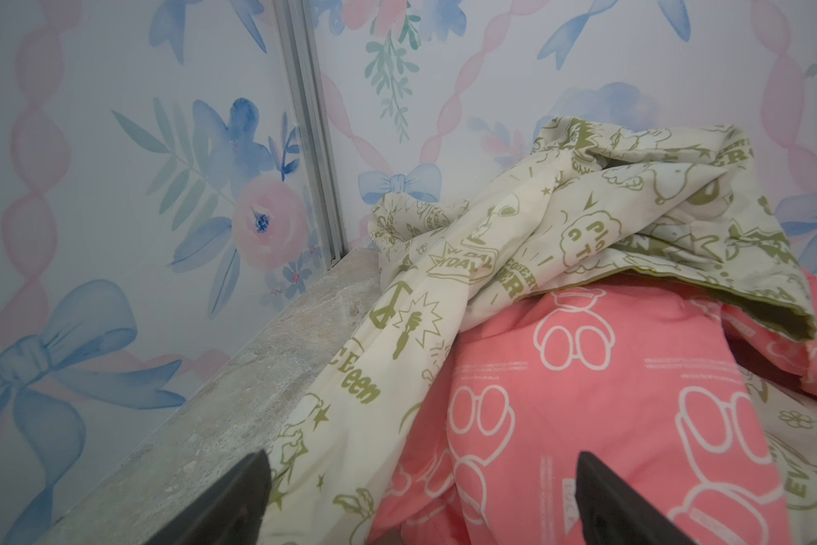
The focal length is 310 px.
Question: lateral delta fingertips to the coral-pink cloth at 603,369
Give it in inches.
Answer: right by 3.6 inches

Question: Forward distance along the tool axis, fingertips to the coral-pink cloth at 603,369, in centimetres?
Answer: 5.9 centimetres

